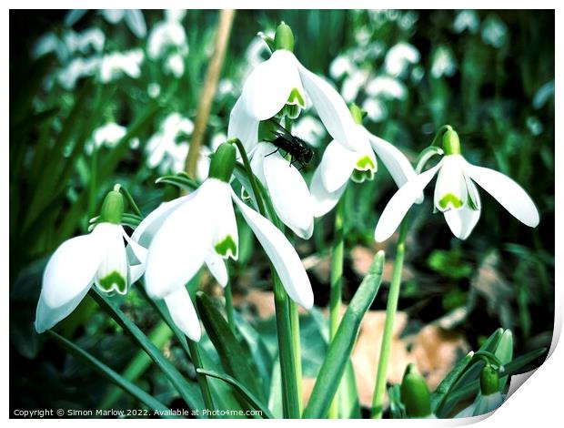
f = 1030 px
line length the green stem at pixel (279,305) to the black fly at pixel (290,145): 0.025 m
the green stem at pixel (279,305) distance from viewpoint: 0.160 m
sensor-to-drooping white flower head at pixel (289,101) distance: 0.156 m
depth to the spot at pixel (49,30): 0.241 m
the green leaf at pixel (345,342) depth estimate: 0.173 m
camera depth of the snowdrop flower at pixel (210,243): 0.142 m
